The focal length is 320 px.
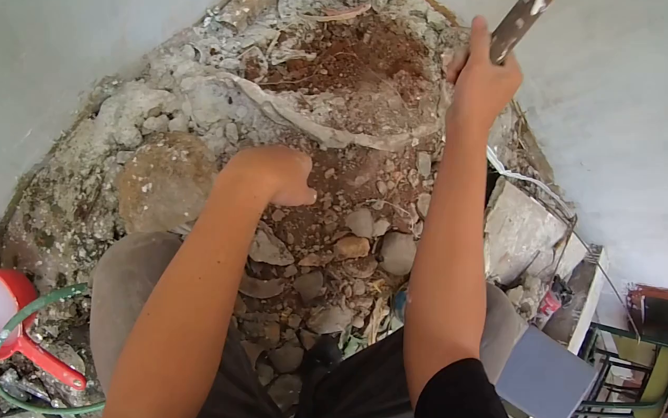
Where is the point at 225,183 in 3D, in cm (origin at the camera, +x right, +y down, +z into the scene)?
(-9.1, -2.2, 26.0)

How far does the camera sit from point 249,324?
23.66 inches

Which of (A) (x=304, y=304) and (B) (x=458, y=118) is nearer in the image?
(B) (x=458, y=118)

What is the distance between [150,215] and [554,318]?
118.9 cm

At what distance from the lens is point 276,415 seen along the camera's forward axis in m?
0.322

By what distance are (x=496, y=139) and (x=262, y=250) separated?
56.6cm

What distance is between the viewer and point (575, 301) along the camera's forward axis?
0.852m

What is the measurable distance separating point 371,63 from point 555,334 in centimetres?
100.0

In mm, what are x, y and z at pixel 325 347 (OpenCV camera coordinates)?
(-16, 305, 664)

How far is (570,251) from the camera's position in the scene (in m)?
0.833

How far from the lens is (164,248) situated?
0.270 metres

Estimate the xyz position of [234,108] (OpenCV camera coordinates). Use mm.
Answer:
(-180, -186, 553)

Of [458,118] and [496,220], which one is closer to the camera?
[458,118]

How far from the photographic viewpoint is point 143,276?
243 millimetres

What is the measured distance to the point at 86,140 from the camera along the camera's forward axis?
1.473ft

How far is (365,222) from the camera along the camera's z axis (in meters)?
0.664

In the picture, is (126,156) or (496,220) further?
(496,220)

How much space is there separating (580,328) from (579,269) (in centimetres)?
21.7

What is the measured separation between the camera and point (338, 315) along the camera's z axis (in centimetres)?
66.8

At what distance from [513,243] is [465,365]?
24.00 inches

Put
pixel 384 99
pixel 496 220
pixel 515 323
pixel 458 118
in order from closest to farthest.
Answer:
pixel 458 118 < pixel 515 323 < pixel 384 99 < pixel 496 220

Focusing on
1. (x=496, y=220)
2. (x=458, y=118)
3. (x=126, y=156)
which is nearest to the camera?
(x=458, y=118)

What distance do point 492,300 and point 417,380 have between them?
5.51 inches
